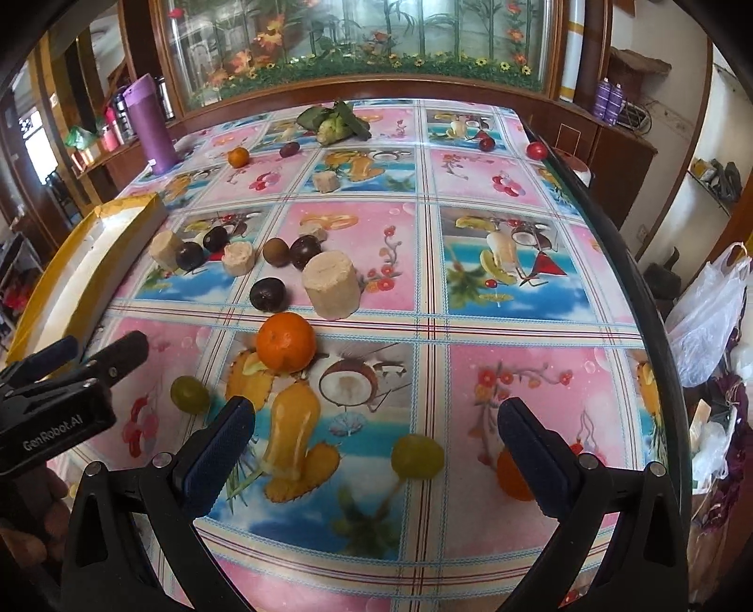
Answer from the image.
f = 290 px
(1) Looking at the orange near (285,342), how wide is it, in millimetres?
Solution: Looks like 35 millimetres.
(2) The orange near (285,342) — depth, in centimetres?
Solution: Roughly 14.9 centimetres.
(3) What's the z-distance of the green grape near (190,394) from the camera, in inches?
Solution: 5.5 inches or so.
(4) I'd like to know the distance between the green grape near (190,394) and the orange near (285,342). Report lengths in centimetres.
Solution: They're about 6.9 centimetres apart.
